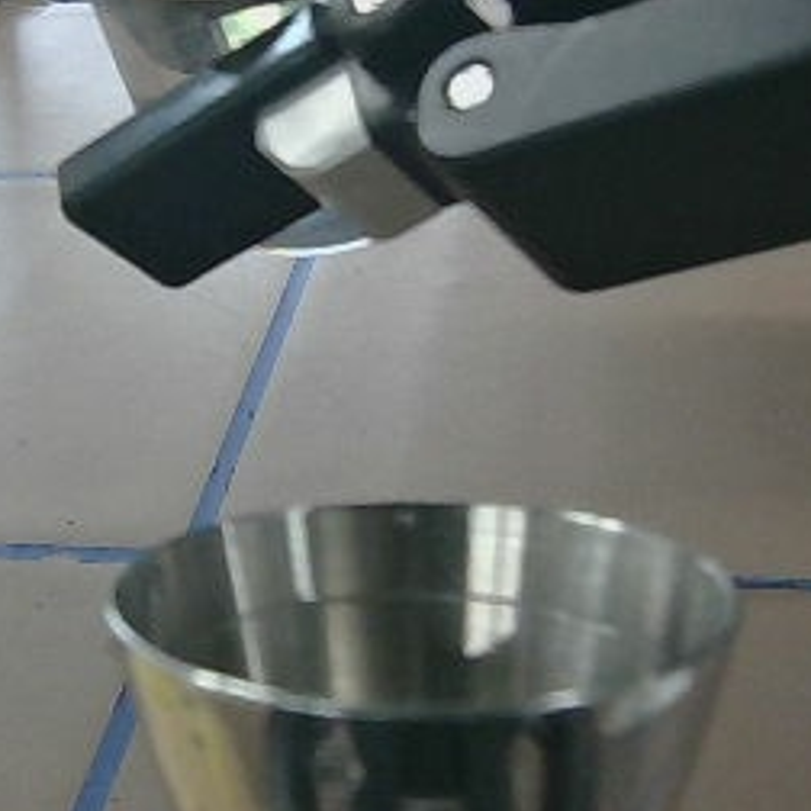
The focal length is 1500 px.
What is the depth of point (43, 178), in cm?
99.0
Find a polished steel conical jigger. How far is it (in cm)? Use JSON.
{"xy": [423, 716], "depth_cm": 17.3}
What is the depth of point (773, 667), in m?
0.525
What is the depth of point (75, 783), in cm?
50.5
